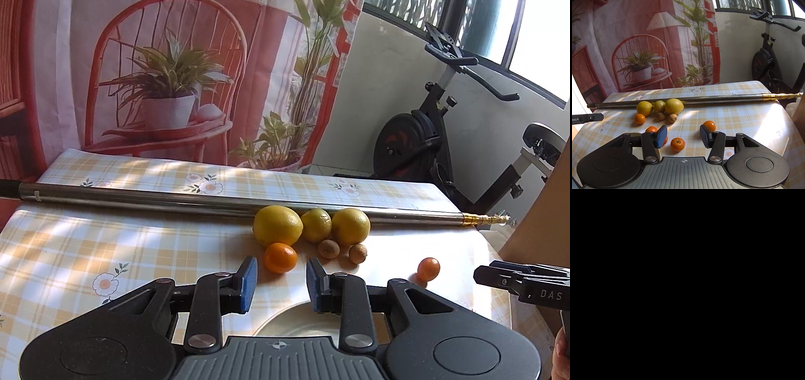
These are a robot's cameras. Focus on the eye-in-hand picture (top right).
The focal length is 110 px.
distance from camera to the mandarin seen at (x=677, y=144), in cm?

24.3 cm

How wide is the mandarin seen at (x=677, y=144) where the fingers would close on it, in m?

0.036 m

